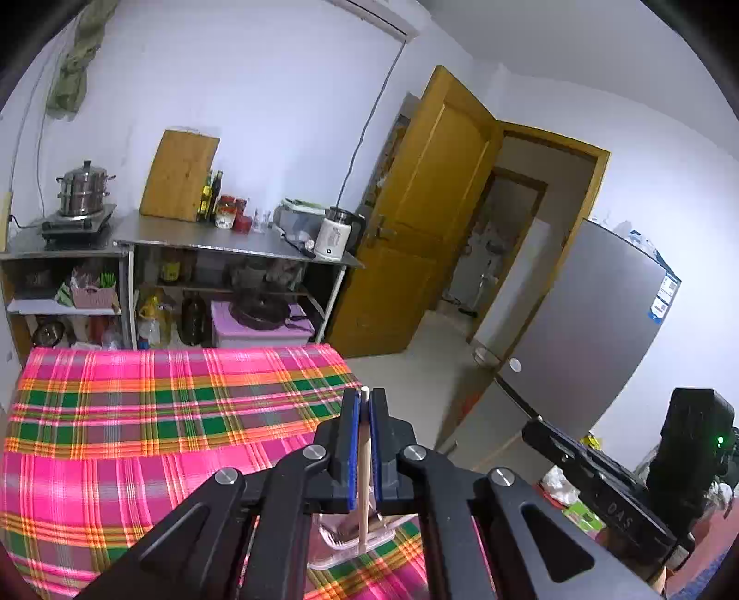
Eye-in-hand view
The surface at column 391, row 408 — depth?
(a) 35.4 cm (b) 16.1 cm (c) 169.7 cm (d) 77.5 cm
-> c
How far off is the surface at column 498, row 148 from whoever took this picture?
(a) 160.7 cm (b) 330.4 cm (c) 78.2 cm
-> a
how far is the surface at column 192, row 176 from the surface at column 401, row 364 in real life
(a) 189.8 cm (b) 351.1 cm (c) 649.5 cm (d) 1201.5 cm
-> a
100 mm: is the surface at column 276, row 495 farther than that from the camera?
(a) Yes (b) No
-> b
